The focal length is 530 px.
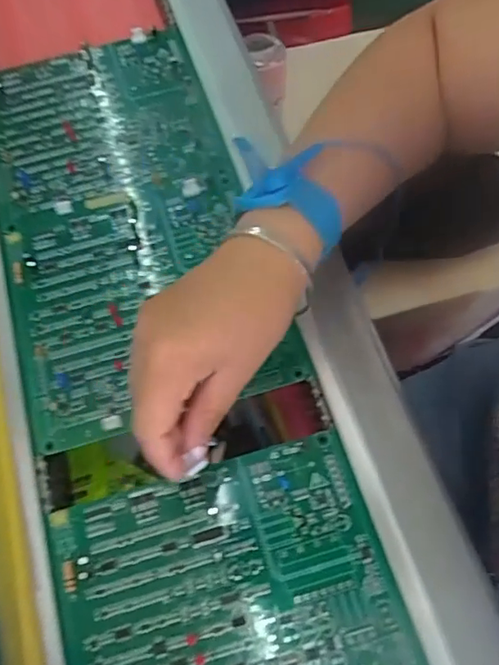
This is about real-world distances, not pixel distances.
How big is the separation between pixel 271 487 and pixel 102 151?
0.30 m

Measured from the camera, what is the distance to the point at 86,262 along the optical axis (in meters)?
0.40

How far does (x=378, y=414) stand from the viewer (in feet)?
1.09

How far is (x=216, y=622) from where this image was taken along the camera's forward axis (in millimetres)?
291

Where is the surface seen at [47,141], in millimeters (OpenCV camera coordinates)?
(-170, -160, 447)

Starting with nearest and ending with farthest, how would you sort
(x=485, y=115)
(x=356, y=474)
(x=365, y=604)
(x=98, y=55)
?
1. (x=365, y=604)
2. (x=356, y=474)
3. (x=485, y=115)
4. (x=98, y=55)

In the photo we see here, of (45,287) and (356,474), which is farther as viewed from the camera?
(45,287)

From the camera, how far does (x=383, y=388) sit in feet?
1.12

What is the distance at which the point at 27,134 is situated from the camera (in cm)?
45.1

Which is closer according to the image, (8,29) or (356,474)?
(356,474)

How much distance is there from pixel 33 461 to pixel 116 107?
30.7cm

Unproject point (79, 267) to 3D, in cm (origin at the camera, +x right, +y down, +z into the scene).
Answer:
(-12.7, -4.8, 39.3)

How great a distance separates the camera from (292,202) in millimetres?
273

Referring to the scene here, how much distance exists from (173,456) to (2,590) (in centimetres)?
13.9

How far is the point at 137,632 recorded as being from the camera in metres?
0.29

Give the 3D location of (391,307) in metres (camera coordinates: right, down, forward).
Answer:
(0.157, -0.026, 0.605)

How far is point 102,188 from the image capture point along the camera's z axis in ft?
1.40

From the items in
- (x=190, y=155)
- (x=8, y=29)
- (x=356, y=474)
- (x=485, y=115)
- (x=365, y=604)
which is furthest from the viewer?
(x=8, y=29)

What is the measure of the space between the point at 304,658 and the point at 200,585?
6.9 centimetres

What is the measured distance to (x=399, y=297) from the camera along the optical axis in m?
0.60

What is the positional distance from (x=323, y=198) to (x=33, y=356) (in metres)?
0.22

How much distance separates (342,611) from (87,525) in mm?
158

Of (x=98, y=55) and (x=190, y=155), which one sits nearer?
(x=190, y=155)
